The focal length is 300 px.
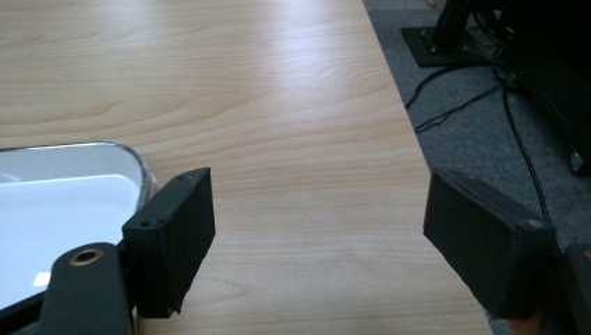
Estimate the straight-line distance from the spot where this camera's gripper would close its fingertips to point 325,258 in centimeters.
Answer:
4.9

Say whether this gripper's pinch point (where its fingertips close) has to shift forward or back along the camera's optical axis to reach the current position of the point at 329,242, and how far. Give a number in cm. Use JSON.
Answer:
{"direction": "forward", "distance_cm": 3.8}

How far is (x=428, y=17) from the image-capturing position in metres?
1.472

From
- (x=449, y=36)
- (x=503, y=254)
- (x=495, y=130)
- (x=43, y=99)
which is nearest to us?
(x=503, y=254)

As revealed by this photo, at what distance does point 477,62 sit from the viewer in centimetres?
120.6

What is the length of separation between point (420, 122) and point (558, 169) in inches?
17.11

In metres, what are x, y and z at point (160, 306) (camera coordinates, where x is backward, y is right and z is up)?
(-0.070, -0.031, -0.032)

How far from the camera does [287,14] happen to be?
11.06 inches

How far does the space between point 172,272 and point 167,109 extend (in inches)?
6.49

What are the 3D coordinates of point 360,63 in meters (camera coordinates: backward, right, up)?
(-0.234, 0.051, 0.081)

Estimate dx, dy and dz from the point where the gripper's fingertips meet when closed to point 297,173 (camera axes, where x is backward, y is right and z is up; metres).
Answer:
(-0.063, -0.007, 0.005)

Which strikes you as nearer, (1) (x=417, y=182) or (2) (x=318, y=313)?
(2) (x=318, y=313)

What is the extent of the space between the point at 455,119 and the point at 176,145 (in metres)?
1.111

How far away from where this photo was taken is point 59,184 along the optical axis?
0.556 ft

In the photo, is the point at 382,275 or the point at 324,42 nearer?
the point at 382,275

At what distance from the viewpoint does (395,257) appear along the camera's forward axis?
145 millimetres

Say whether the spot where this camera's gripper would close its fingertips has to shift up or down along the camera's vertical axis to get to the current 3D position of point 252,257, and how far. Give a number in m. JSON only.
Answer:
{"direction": "down", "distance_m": 0.035}

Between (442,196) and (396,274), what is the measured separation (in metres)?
0.067

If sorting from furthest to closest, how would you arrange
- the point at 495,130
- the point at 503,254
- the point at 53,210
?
the point at 495,130 → the point at 53,210 → the point at 503,254

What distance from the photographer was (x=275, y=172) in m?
0.176

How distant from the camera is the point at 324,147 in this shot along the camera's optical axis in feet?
0.610

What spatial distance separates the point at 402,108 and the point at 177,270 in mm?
178

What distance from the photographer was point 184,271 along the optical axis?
0.250 ft

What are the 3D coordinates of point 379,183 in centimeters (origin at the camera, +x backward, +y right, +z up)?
(-16.9, 4.8, -0.8)

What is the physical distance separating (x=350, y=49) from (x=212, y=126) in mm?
129

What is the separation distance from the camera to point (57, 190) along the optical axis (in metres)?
0.167

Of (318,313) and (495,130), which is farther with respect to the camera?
(495,130)
